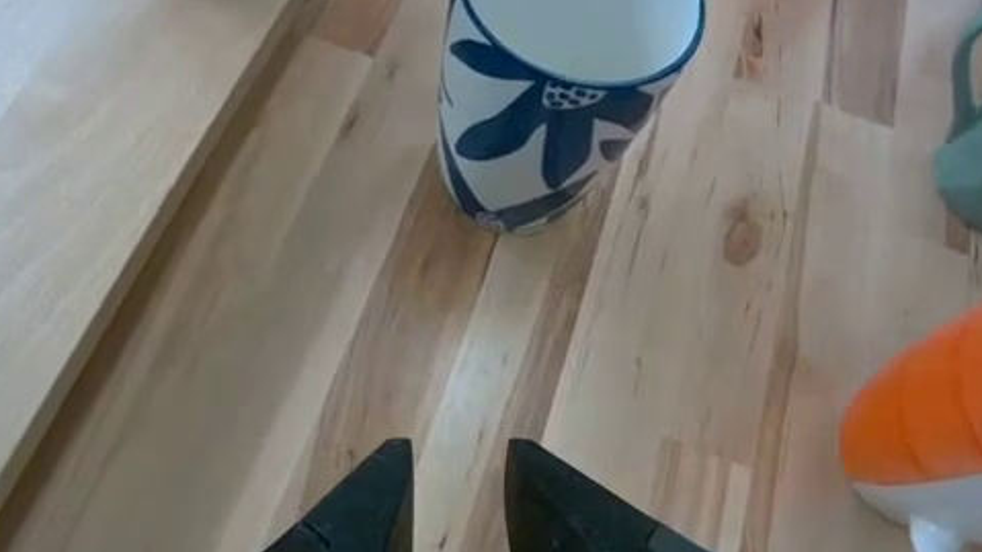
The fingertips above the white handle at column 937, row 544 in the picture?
yes
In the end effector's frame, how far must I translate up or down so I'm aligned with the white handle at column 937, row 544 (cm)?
down: 8.7 cm
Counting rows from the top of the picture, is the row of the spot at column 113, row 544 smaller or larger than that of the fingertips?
larger
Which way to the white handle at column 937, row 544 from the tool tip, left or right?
right
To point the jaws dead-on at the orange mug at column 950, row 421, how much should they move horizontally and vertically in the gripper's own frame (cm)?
right: 16.7 cm; down: 3.8 cm
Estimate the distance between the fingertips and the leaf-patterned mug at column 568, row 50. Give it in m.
0.154 m
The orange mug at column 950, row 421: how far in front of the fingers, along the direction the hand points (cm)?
9.9 cm
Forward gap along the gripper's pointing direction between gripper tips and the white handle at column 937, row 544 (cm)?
10.0 cm
